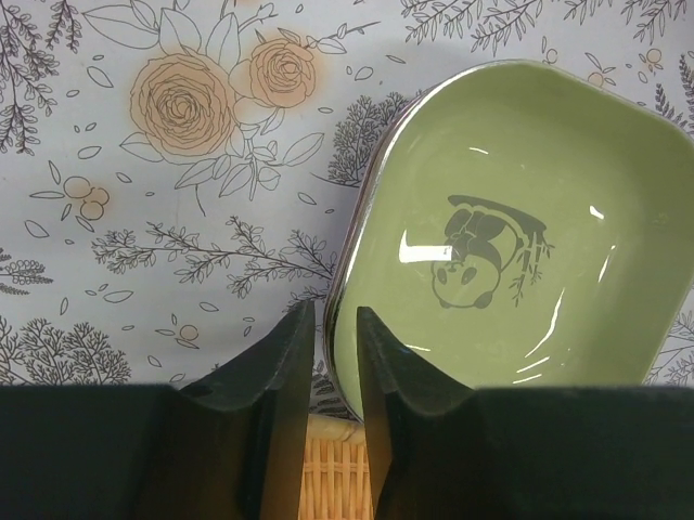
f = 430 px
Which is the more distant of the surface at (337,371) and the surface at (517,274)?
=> The farther one is the surface at (517,274).
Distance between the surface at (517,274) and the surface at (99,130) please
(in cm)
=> Somewhere around 18.5 centimetres.
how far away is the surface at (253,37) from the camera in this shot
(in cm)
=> Estimated at 16.5 centimetres.
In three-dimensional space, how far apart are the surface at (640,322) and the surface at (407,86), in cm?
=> ~14.6 centimetres
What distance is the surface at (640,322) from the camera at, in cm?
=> Maybe 18.7 centimetres.
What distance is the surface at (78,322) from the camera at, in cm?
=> Maybe 17.2 centimetres.
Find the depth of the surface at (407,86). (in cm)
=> 18.1 centimetres.
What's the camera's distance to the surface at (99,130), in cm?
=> Approximately 16.0 centimetres.
